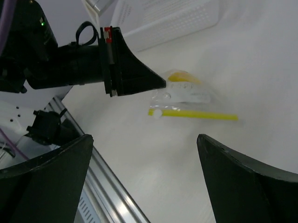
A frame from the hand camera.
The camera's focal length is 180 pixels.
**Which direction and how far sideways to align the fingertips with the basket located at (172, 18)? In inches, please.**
2.5 in right

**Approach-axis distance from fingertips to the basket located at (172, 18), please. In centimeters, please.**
39.1 cm

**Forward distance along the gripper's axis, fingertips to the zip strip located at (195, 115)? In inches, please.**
4.8 in

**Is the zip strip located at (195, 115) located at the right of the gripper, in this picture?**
Yes

